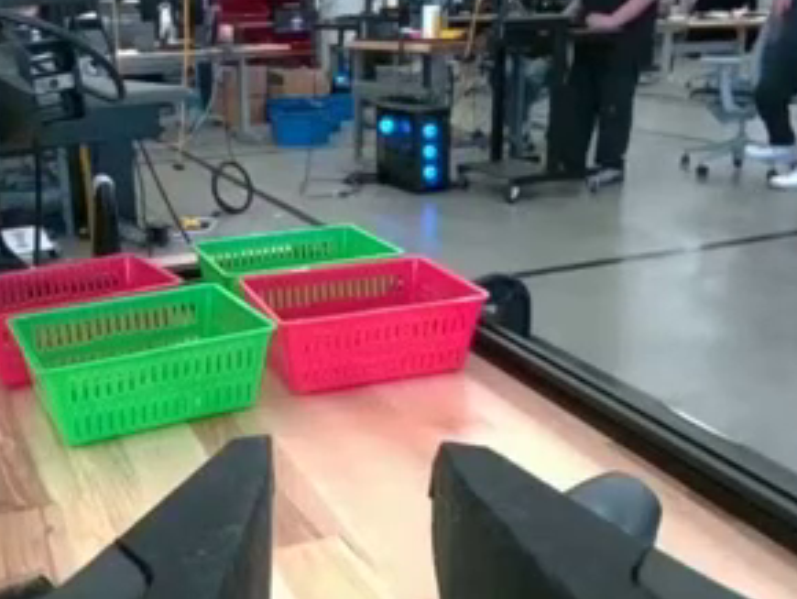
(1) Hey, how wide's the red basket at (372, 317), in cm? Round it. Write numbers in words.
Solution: fourteen centimetres
